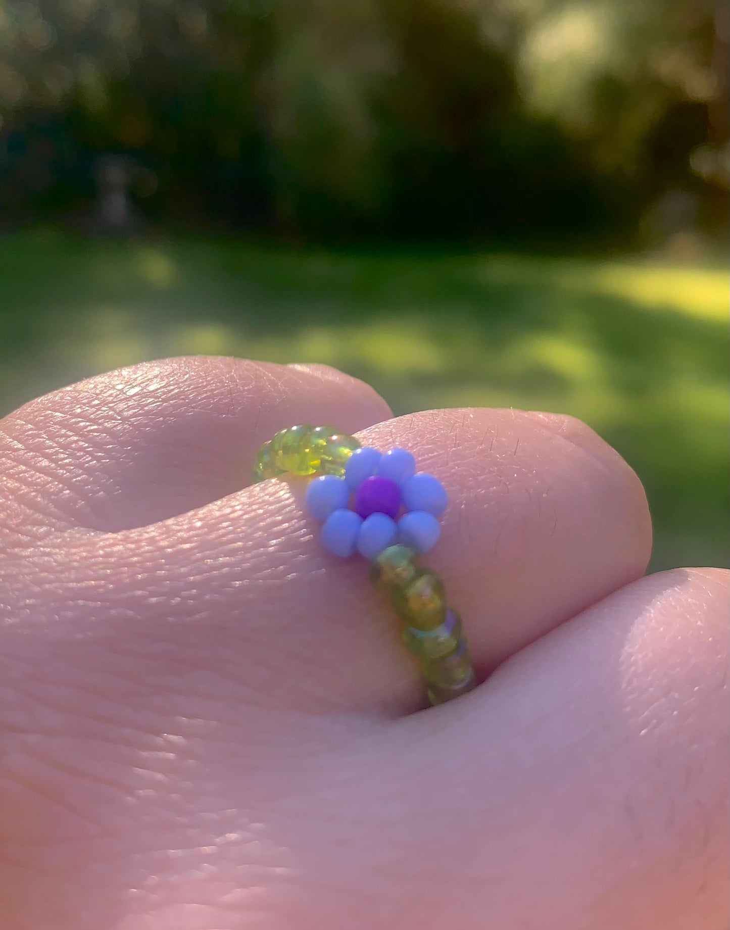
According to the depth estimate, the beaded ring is 3.0 inches from the camera.
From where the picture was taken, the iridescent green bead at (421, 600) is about 2.9 inches away.
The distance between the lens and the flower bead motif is 3.0 inches.
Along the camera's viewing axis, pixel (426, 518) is 3.0 inches out.
